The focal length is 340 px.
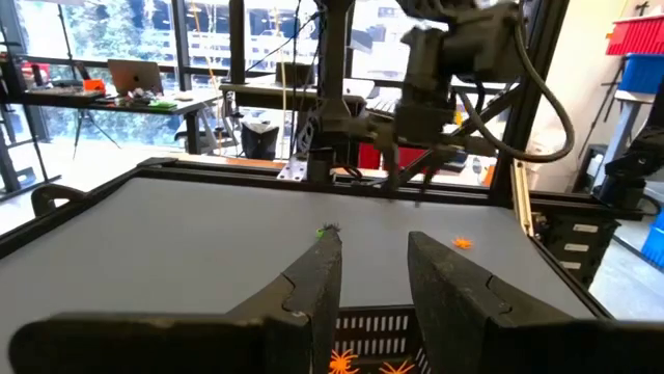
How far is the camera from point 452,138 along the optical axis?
39.9 centimetres

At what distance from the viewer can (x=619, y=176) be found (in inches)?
25.72

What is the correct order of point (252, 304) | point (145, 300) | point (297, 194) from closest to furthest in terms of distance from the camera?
point (252, 304), point (145, 300), point (297, 194)

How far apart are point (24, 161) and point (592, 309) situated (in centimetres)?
339.8

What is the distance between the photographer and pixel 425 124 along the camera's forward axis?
0.39 meters

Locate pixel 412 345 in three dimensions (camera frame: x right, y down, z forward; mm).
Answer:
(71, 142, 306)

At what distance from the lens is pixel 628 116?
2118mm

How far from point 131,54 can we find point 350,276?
3.42 metres

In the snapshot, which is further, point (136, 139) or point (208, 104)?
point (136, 139)

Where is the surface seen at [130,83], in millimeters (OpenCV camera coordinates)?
(-1228, -639, 1997)

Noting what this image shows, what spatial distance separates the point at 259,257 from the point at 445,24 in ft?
1.19

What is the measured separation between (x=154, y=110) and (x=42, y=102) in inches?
23.28

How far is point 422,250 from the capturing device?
8.8 cm

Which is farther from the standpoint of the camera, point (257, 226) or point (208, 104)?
point (208, 104)

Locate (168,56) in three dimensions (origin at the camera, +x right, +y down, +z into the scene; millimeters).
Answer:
(-1513, -1213, 3030)

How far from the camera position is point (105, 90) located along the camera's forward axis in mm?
1932

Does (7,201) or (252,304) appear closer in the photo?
(252,304)

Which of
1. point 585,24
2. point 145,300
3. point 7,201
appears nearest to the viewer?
point 145,300

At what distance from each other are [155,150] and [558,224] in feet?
10.87

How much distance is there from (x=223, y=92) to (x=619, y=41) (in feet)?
8.21

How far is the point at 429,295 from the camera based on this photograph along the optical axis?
0.274 feet

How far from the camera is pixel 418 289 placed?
9.1 cm

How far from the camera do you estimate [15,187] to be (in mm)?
2323
